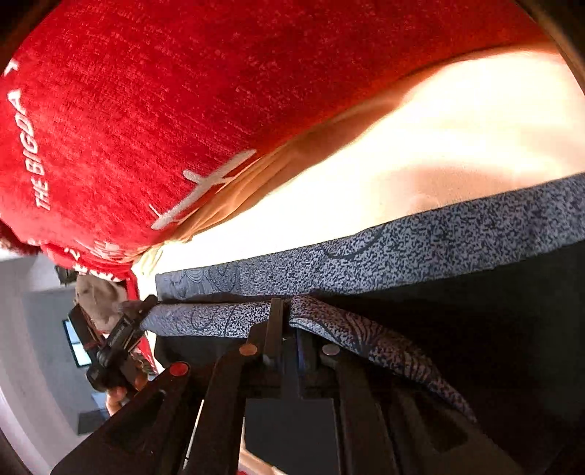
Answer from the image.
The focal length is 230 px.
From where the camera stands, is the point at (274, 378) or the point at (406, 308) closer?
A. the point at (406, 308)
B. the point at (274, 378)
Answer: B
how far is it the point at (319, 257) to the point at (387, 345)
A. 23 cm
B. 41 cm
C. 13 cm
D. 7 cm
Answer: D
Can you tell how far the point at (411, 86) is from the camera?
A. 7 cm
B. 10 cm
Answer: B
